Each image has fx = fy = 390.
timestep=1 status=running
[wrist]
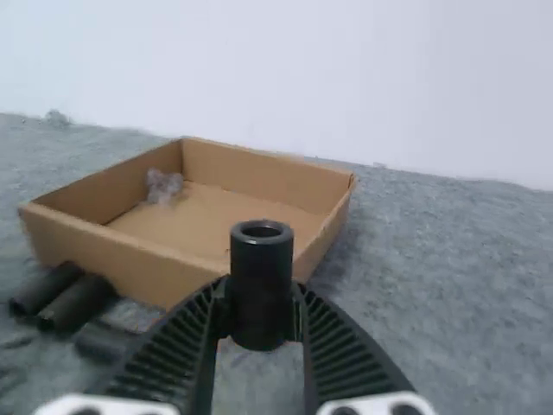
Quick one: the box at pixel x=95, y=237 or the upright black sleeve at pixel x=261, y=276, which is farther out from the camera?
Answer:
the box
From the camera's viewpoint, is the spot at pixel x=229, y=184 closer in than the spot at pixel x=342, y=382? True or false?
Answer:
false
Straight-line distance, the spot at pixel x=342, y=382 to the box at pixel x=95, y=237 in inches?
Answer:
around 6.3 inches
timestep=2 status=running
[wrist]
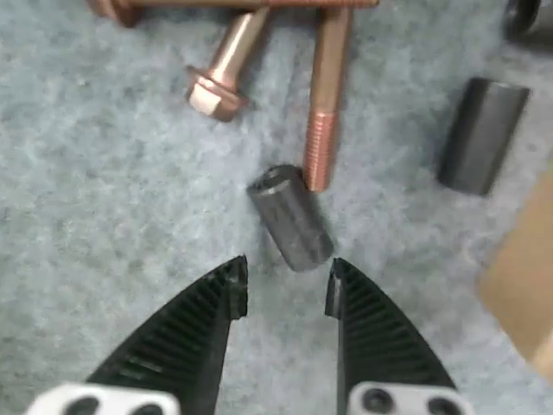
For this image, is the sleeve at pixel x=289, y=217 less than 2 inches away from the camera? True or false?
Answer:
false
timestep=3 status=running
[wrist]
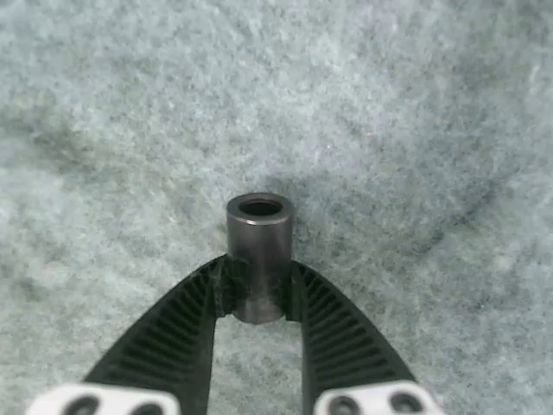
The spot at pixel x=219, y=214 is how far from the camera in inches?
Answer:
around 4.9 inches
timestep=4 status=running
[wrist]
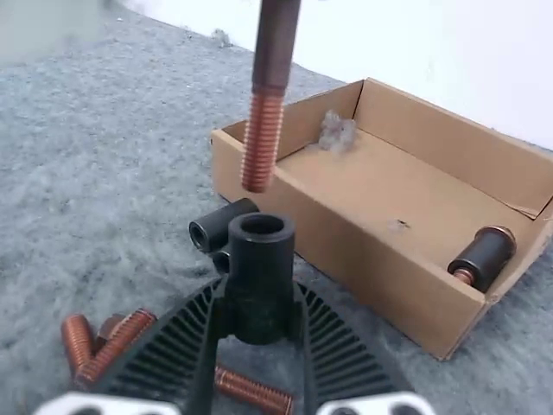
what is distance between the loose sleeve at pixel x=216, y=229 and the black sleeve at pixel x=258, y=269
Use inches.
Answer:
around 3.5 inches
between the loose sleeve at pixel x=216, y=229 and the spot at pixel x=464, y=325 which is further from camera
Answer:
the loose sleeve at pixel x=216, y=229
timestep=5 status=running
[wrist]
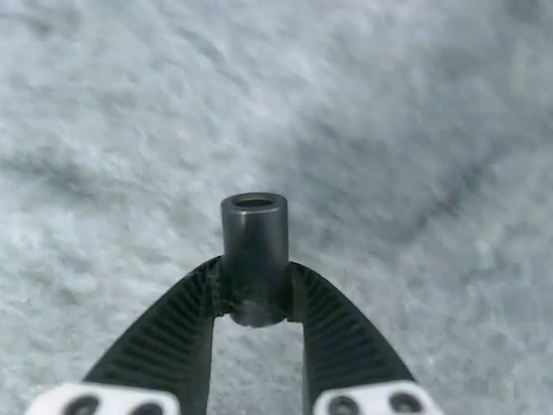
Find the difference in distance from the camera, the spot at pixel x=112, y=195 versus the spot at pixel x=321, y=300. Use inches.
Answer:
around 1.1 inches
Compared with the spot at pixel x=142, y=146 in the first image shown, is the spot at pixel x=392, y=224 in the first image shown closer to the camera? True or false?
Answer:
true
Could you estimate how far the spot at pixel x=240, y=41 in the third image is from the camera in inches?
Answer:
around 4.6 inches
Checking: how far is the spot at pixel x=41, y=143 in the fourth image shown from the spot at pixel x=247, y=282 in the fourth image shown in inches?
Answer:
around 8.5 inches
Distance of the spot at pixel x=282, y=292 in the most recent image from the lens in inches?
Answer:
around 4.5 inches
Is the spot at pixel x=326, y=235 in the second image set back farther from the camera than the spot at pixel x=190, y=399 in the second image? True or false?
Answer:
true
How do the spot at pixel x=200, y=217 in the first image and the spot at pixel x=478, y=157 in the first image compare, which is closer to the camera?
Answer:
the spot at pixel x=200, y=217 in the first image
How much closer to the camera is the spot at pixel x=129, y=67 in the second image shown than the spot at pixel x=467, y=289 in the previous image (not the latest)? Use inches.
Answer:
1.0 inches
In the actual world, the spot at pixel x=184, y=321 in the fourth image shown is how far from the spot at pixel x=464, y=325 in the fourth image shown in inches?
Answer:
around 4.2 inches
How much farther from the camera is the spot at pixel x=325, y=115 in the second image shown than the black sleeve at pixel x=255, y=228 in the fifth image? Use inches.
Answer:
0.8 inches
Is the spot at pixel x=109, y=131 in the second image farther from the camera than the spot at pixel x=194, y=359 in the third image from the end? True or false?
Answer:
true
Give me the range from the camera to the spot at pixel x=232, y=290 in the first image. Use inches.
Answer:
around 4.6 inches
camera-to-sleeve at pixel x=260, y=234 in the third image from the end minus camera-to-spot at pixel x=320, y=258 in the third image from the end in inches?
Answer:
around -1.0 inches
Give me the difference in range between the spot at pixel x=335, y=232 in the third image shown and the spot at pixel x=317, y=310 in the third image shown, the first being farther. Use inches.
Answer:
around 1.0 inches
